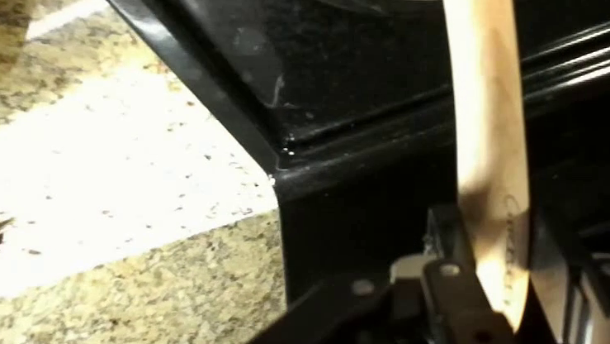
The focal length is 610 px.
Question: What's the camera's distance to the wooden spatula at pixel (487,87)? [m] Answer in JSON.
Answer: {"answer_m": 0.152}

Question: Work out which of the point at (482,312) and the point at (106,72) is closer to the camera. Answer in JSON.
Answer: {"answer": "point at (482,312)"}

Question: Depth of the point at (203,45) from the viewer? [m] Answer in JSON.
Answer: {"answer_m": 0.289}

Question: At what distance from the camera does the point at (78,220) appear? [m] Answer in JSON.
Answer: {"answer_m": 0.493}

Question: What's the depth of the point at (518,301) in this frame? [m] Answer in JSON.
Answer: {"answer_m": 0.163}

